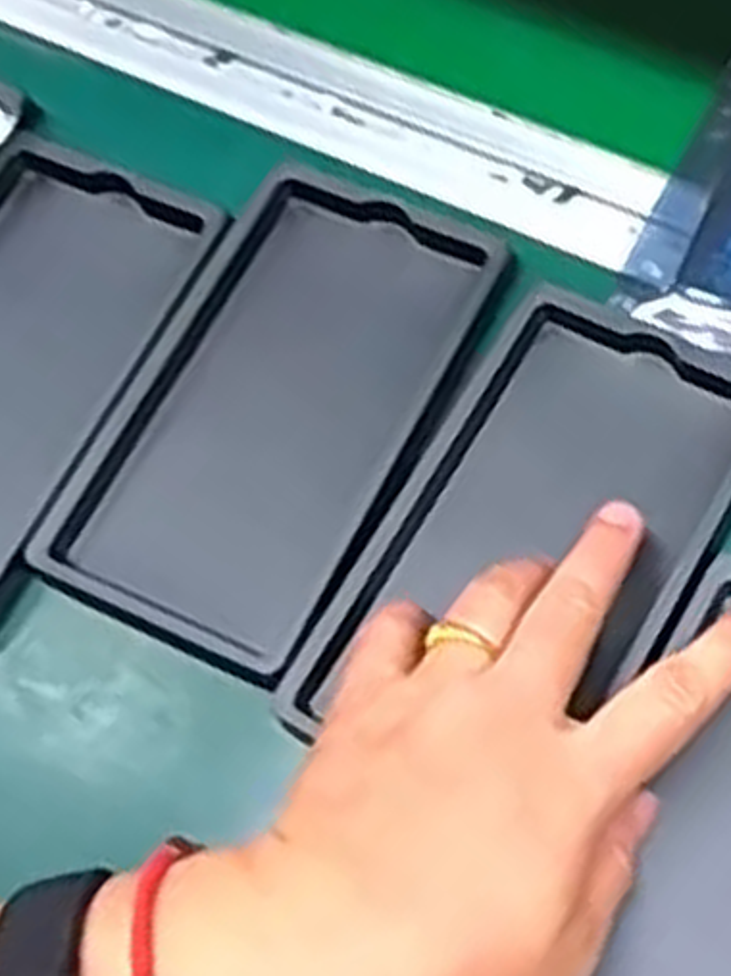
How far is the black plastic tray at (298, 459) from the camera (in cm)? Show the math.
Opposite edges: (391, 200), (144, 631)
Actual span ≈ 15.9 cm
Apparent span = √((391 - 144)² + (631 - 200)²) = 497 px
Focal length ≈ 1530 px
Depth = focal length · actual span / apparent span = 1530 · 15.9 / 497 = 48.9 cm
